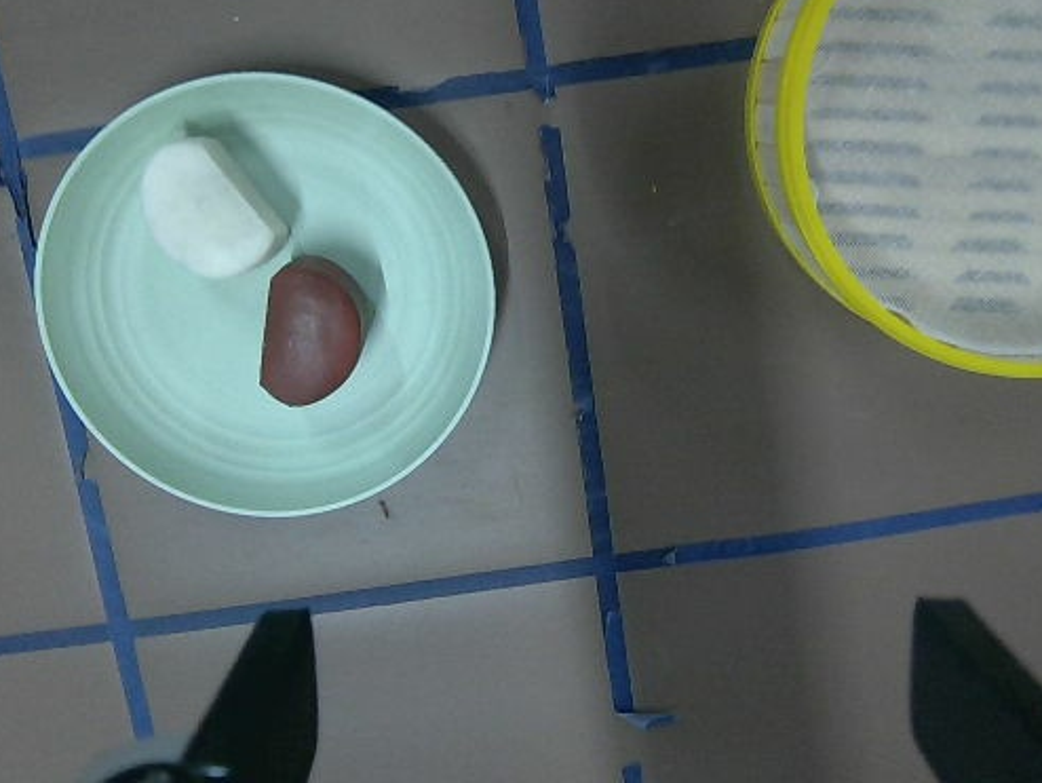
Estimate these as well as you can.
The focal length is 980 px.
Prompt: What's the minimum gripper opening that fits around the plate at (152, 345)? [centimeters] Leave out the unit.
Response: 19.9

